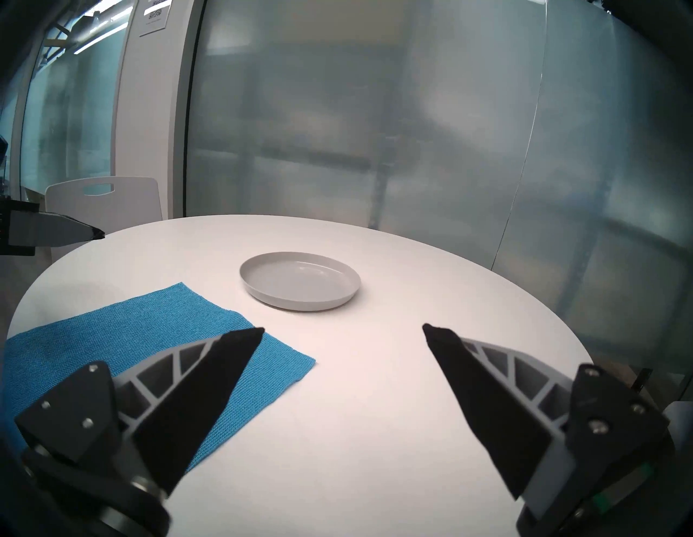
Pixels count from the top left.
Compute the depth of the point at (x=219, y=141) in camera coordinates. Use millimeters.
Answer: 1085 millimeters
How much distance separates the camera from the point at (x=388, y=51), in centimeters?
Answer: 80.9 centimeters
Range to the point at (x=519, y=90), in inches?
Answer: 27.9 inches
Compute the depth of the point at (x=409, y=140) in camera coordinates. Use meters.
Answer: 0.871 meters
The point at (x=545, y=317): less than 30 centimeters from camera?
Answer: no
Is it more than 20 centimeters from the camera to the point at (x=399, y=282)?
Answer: yes
